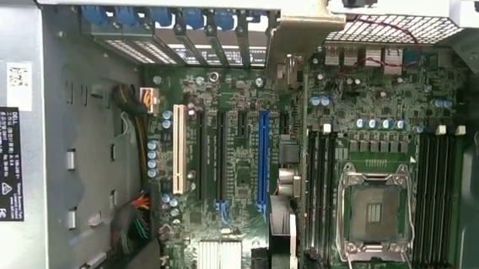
[request] The processor chip located at (374, 221) width? Use inches.
[reply] I'd say 1.9 inches.
[request] Estimate the distance between the camera and the processor chip located at (374, 221). Use inches.
[reply] Its depth is about 13.4 inches.
